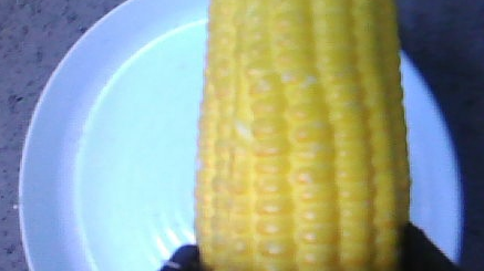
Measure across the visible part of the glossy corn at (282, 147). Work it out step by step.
Real size ~ 4.1 cm
Endpoints: (199, 147), (405, 147)
Size in pixels = 405 - 199 = 206 px
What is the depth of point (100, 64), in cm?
24.5
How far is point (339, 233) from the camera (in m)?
0.094
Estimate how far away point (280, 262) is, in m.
0.093
